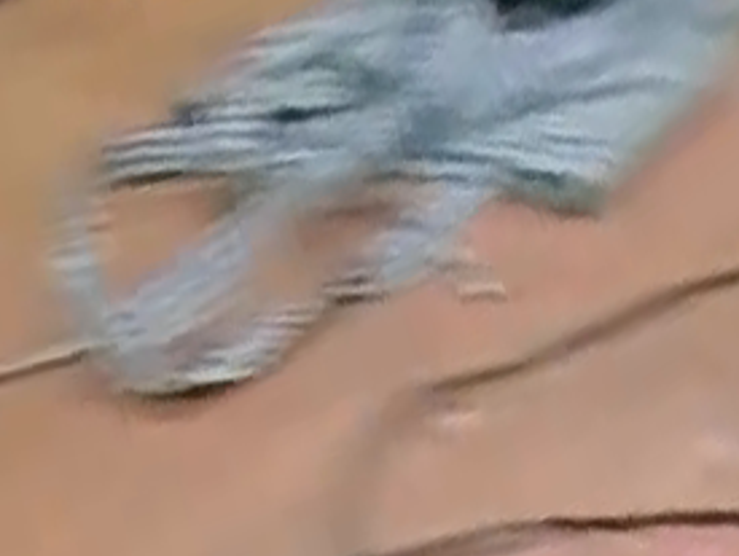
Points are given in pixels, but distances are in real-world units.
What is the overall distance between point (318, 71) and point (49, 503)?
35.8 centimetres

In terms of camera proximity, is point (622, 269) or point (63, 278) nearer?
point (63, 278)

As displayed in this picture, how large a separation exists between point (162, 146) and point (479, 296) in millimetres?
232

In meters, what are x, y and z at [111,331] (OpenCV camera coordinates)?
(-0.134, 0.028, 0.951)

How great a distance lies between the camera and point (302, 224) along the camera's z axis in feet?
3.29

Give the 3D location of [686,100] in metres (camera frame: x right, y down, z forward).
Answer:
(0.202, -0.113, 1.159)

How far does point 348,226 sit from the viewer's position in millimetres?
1034

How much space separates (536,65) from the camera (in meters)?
1.16

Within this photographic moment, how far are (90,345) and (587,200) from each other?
0.33m

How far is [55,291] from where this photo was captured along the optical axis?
3.164 ft

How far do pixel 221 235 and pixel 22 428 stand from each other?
0.475 ft

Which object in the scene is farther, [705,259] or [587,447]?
[705,259]

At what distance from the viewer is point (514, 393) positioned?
37.84 inches

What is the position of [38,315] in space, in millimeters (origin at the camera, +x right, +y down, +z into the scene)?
(-176, 20, 973)

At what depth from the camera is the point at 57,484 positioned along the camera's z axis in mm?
971

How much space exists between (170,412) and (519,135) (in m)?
0.30

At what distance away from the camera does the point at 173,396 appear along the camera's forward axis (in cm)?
94.8

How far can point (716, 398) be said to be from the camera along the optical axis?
0.98 metres

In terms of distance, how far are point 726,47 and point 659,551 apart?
1.406 ft

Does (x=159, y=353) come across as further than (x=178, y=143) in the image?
No

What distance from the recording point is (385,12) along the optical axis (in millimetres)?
1189
